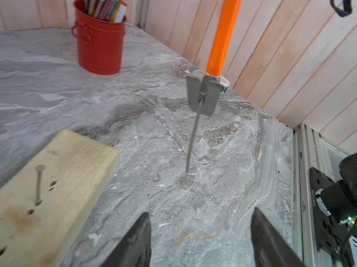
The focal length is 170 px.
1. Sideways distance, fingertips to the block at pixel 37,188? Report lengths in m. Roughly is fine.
left by 0.16
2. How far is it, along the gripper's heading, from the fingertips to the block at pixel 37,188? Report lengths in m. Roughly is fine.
0.06
